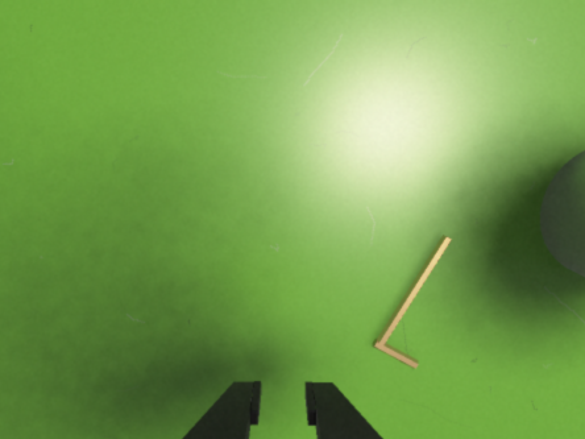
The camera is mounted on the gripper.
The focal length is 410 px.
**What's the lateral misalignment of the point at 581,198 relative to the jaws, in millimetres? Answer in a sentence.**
Centering the tool tip on the point at 581,198 calls for a sideways translation of 104 millimetres right.

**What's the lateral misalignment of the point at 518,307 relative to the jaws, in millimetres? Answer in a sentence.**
Centering the tool tip on the point at 518,307 calls for a sideways translation of 101 millimetres right.

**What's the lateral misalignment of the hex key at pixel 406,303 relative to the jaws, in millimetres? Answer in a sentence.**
Centering the tool tip on the hex key at pixel 406,303 calls for a sideways translation of 52 millimetres right.

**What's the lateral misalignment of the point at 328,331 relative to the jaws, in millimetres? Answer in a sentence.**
Centering the tool tip on the point at 328,331 calls for a sideways translation of 20 millimetres right.

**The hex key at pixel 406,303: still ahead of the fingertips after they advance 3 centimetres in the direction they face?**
Yes.

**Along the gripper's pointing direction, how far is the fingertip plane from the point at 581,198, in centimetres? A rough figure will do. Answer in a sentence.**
Measured along the approach axis, the fingertips are short of the point at 581,198 by 3 centimetres.

